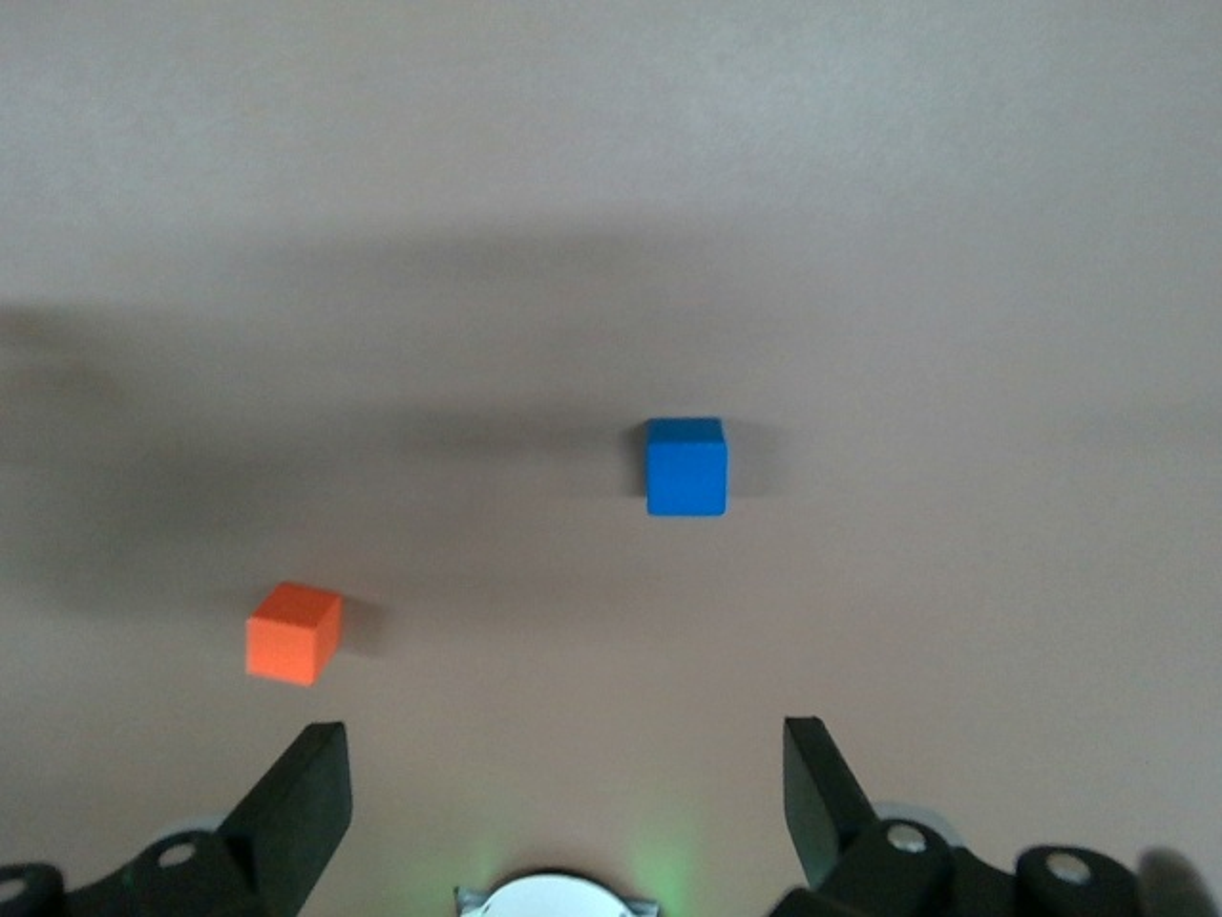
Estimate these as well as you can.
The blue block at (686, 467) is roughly 50 millimeters across.
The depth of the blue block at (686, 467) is 456 millimeters.
